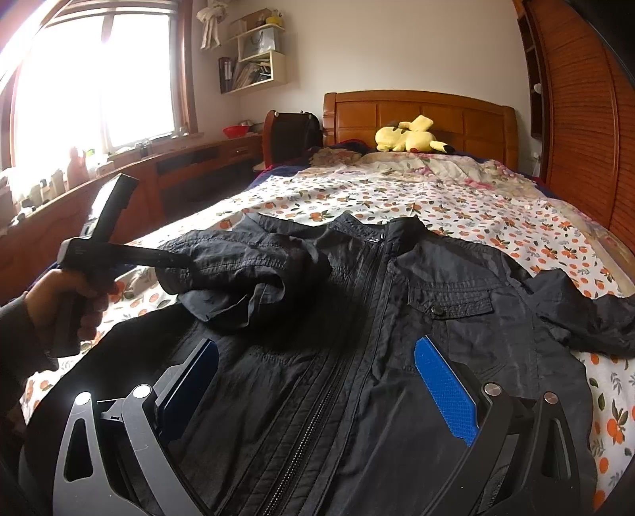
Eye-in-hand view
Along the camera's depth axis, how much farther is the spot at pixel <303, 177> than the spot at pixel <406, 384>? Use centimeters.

roughly 90.3 cm

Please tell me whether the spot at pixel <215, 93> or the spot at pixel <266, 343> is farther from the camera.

the spot at pixel <215, 93>

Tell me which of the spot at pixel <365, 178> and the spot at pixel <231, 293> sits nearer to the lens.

the spot at pixel <231, 293>

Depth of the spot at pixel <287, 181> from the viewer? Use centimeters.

roughly 102.8 cm

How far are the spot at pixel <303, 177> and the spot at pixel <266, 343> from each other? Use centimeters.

roughly 98.5 cm

